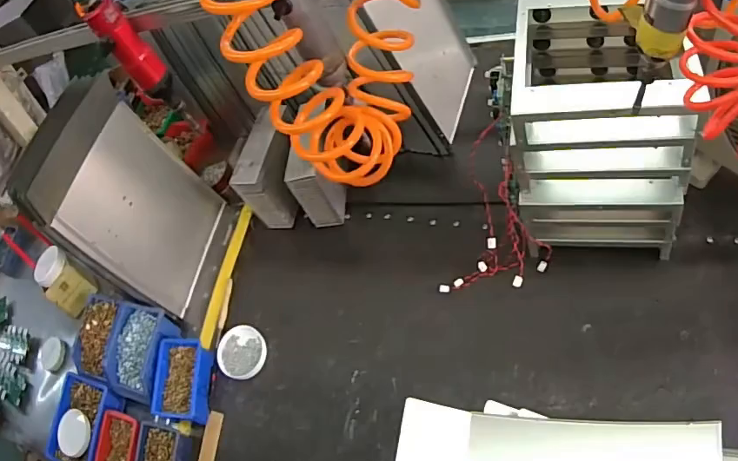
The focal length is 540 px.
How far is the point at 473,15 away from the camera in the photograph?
120.6 cm

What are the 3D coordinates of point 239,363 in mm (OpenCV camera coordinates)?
(-239, 234, 911)

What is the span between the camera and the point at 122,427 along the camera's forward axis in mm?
887

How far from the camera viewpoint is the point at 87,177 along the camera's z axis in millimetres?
842

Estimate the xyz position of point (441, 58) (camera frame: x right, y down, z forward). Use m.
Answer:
(0.134, -0.335, 1.001)

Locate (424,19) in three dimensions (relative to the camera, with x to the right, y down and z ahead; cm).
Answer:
(9.6, -40.9, 98.2)

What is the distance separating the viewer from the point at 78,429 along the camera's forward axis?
0.884m

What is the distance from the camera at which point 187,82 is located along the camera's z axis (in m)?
1.130

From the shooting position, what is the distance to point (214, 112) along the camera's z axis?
1.155 metres

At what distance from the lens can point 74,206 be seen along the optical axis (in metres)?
0.833

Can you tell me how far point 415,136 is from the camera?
3.374ft

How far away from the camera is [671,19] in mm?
346
